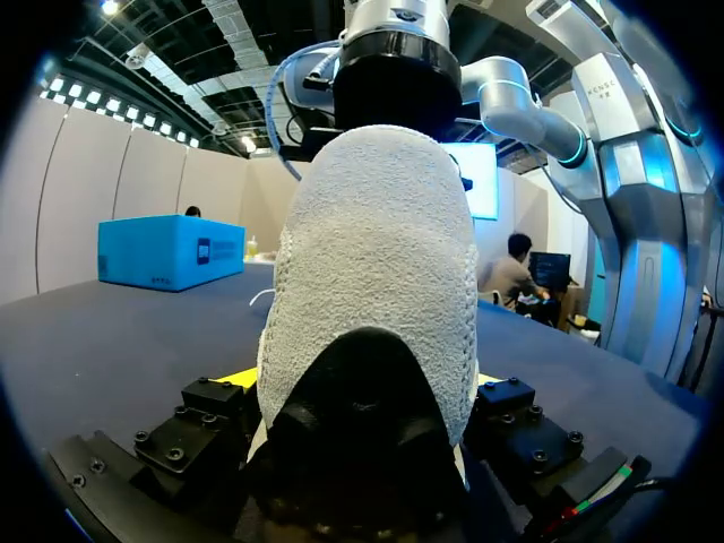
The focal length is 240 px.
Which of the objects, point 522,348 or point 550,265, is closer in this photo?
point 522,348

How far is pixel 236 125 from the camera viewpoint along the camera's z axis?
4575 mm

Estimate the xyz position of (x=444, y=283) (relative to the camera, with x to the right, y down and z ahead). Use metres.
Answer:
(0.024, 0.002, 0.067)

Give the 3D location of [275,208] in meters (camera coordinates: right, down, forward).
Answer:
(-0.934, -0.757, 2.453)

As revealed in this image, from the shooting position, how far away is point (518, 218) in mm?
2159

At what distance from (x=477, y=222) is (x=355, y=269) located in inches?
88.97

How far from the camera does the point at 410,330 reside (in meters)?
0.06

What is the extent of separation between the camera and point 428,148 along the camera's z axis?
0.08m

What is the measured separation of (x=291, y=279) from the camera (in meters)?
0.07

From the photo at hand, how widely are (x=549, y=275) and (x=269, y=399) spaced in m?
2.60

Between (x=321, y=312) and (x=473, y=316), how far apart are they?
0.154ft

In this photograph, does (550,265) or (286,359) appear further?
(550,265)

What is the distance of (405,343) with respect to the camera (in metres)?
0.06

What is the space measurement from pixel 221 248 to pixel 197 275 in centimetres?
13.0

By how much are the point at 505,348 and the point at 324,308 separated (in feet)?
0.80

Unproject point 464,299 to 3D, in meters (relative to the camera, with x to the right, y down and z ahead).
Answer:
(0.032, 0.007, 0.068)

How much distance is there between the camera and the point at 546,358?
18.9 centimetres

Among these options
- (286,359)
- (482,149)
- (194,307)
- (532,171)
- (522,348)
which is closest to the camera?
(286,359)

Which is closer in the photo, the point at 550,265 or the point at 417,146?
the point at 417,146

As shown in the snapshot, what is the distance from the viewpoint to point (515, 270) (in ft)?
5.56

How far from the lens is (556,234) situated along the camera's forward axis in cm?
226.2

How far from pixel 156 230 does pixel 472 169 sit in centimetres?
195.5

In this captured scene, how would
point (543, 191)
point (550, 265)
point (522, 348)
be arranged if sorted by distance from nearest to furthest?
point (522, 348)
point (550, 265)
point (543, 191)
